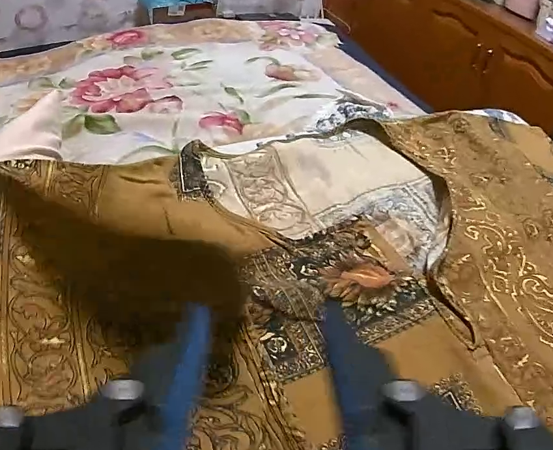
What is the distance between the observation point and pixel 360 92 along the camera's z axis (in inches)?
39.80

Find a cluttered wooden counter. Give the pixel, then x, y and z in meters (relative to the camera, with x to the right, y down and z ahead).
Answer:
[502,20], at (0.826, -0.734, 1.164)

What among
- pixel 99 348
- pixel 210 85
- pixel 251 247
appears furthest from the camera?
pixel 210 85

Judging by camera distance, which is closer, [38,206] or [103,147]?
[38,206]

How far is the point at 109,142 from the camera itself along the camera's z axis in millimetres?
743

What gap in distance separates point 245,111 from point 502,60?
992 millimetres

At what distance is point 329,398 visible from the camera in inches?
7.44

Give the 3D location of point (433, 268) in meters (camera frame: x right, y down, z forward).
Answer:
(0.099, 0.027, 0.241)

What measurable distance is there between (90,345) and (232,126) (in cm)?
70.1

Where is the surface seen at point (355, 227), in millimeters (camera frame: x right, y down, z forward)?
(54, 2, 270)

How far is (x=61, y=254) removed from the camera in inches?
7.78

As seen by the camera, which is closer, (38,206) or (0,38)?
(38,206)

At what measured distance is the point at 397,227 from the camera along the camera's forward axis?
0.907 ft

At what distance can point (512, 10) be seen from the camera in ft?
4.232

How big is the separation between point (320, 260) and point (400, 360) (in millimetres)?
79

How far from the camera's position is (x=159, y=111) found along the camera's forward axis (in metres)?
0.841

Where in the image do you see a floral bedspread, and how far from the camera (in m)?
(144, 92), 0.889 m

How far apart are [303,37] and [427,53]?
0.606 m

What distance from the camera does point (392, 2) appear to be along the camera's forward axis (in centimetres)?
157.0
